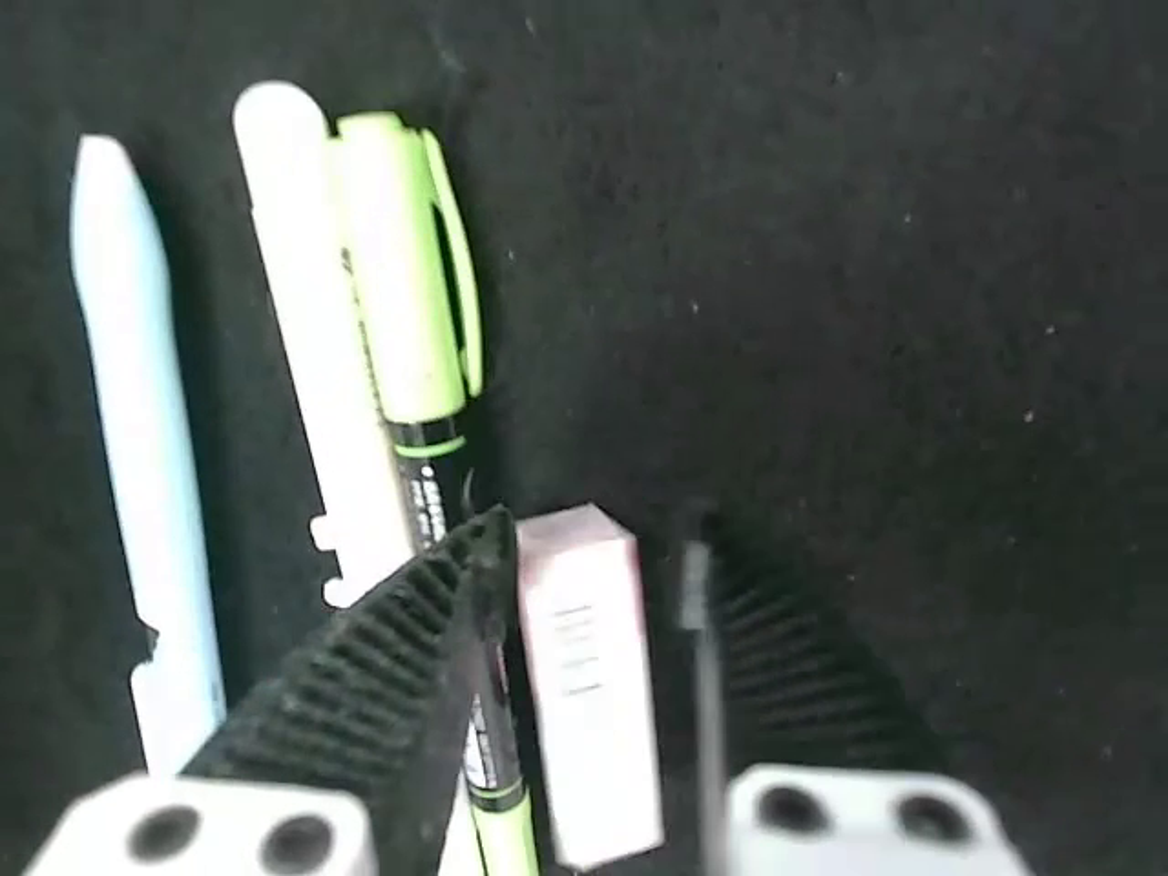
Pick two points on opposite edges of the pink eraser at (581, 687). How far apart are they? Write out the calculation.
True size ≈ 2.0 cm
Opposite edges: (533, 693), (648, 681)
Apparent size = sqrt((648 - 533)^2 + (693 - 681)^2) = 116 px
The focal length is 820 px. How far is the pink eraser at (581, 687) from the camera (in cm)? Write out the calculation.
Distance = focal length * true size / apparent size = 820 * 2.0 / 116 = 14.1 cm
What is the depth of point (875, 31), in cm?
11.9
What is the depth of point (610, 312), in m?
0.132
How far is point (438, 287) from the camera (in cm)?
12.4
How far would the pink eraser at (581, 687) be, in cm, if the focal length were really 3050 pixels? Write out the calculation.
Distance = focal length * true size / apparent size = 3050 * 2.0 / 116 = 52.6 cm
